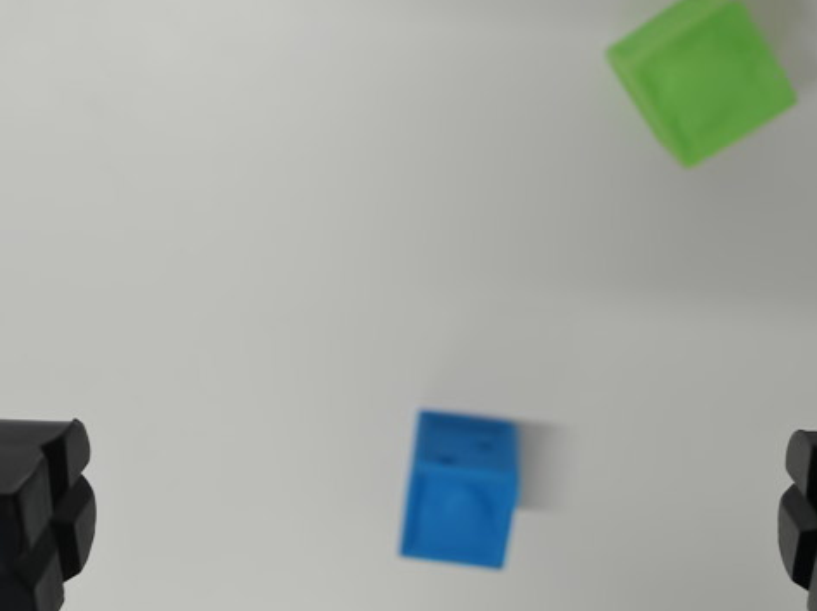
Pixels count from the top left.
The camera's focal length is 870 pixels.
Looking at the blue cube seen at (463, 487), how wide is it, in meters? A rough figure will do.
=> 0.06 metres
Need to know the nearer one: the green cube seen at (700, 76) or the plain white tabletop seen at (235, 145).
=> The green cube, I think.
